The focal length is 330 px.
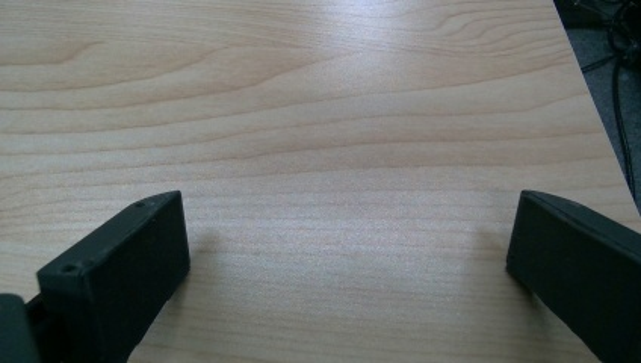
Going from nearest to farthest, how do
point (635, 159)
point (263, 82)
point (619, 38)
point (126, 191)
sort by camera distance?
1. point (126, 191)
2. point (263, 82)
3. point (635, 159)
4. point (619, 38)

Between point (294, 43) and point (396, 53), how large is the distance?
0.168 feet

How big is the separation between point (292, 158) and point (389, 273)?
0.192 feet

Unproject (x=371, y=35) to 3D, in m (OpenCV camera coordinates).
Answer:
(0.026, -0.074, 0.166)

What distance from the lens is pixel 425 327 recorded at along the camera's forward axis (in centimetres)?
11.0

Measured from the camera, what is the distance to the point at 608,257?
6.5 cm

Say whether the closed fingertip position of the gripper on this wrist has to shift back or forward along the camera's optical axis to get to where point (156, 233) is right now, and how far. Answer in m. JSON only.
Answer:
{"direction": "back", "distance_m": 0.036}

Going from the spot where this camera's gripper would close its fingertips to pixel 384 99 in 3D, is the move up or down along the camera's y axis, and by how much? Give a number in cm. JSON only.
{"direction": "up", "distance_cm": 4.4}

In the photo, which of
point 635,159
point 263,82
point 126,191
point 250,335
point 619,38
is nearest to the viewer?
point 250,335

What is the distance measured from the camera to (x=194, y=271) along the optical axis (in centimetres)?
11.7

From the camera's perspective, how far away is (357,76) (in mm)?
155

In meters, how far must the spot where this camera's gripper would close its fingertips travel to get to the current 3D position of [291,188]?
0.027

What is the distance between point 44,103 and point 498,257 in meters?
0.203

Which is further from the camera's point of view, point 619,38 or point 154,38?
point 619,38

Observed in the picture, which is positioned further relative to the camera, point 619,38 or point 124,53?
point 619,38

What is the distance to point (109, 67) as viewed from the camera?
158 millimetres

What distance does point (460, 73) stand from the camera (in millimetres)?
156

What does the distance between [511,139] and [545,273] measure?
0.076 metres

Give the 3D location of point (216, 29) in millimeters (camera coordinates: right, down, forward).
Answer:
(-53, -78, 169)

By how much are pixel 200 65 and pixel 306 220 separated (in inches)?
3.70

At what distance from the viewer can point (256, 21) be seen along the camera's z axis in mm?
171

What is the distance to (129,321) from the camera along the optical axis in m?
0.067

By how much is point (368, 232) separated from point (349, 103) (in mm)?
60

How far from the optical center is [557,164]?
13.5 centimetres

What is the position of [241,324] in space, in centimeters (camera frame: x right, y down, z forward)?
(-2.6, 4.8, 11.0)

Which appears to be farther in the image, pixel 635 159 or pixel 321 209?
pixel 635 159

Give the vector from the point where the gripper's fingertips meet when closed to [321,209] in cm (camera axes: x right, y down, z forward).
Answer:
(-0.8, 0.4, 1.4)
